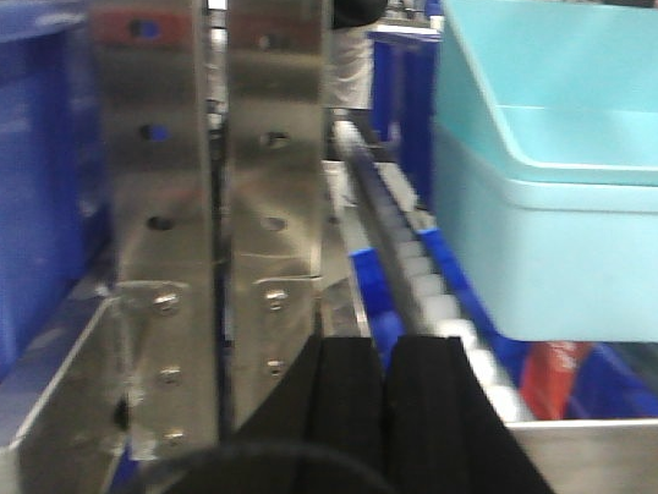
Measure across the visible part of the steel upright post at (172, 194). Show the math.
Physical span ~ 4.9 cm
Endpoints: (112, 197), (210, 193)
Apparent span = sqrt((210 - 112)**2 + (197 - 193)**2) = 98 px
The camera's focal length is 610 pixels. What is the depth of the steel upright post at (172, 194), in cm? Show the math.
Depth = focal length * physical span / apparent span = 610 * 4.9 / 98 = 30.5 cm
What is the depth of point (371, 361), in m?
0.11
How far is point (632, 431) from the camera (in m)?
0.29
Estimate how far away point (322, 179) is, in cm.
32.5
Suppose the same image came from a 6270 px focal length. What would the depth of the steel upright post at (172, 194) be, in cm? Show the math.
Depth = focal length * physical span / apparent span = 6270 * 4.9 / 98 = 313.5 cm
